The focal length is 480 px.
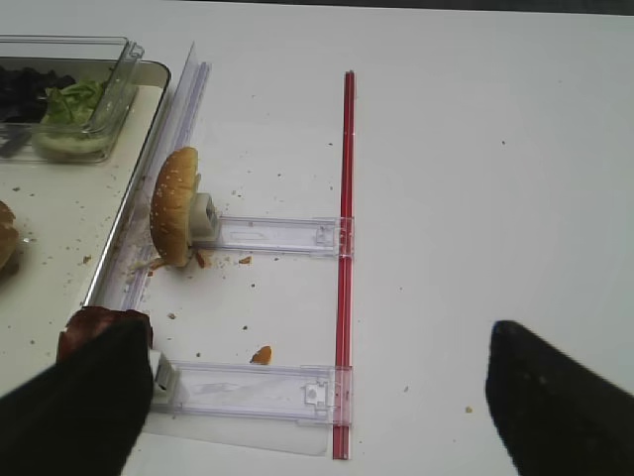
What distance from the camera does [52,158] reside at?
0.454 meters

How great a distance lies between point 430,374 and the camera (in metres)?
0.342

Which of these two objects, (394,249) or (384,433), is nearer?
(384,433)

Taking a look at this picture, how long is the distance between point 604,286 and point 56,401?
0.407 metres

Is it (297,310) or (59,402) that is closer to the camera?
(59,402)

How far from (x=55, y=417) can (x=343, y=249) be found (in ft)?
1.083

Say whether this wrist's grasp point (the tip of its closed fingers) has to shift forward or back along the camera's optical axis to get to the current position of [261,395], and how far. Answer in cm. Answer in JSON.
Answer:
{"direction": "forward", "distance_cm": 21.2}

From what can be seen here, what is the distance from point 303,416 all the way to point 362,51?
420mm

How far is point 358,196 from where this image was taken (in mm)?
439

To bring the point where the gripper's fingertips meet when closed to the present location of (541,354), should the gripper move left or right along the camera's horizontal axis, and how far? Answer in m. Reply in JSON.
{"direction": "right", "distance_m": 0.044}

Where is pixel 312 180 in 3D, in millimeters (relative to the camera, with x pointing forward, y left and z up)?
(451, 7, 39)

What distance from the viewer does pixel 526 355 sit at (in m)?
0.099

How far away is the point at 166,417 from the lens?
1.057 ft

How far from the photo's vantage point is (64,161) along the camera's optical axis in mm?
454

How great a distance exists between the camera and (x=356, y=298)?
37.7 centimetres

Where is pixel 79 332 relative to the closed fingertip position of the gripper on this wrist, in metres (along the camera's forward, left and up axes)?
(0.171, 0.143, -0.032)

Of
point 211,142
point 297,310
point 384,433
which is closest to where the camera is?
point 384,433

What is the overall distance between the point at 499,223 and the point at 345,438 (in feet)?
0.736

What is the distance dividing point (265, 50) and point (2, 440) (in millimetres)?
557

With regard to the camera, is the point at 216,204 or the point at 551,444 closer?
the point at 551,444

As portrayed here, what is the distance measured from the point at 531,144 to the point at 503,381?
42.4cm

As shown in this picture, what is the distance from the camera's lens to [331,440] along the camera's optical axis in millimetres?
315

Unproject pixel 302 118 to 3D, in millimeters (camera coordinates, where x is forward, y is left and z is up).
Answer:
(502, 18, 108)

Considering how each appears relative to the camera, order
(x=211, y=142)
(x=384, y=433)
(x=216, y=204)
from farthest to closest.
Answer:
(x=211, y=142) → (x=216, y=204) → (x=384, y=433)

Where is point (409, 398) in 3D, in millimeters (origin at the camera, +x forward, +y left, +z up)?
(332, -61, -119)

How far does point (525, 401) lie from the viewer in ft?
0.328

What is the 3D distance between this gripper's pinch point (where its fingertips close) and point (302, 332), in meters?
0.246
